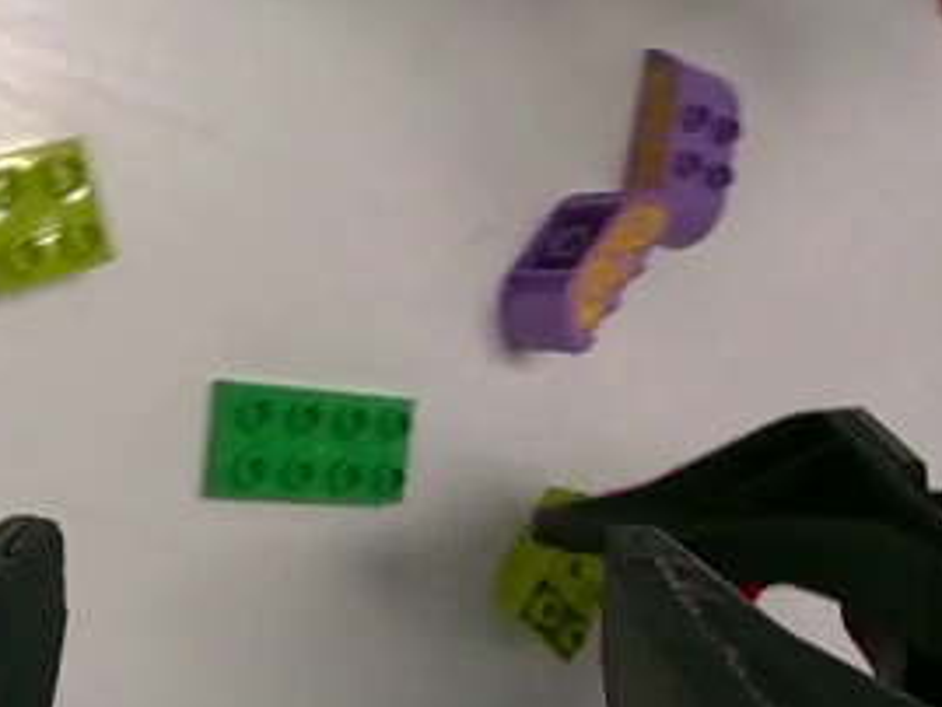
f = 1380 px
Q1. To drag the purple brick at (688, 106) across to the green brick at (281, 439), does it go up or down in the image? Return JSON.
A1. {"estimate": "down"}

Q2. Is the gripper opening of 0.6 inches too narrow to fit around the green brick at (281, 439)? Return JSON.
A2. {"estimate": true}

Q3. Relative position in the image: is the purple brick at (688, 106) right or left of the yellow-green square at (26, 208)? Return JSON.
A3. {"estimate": "right"}

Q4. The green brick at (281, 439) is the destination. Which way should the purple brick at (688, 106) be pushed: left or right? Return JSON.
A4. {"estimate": "left"}

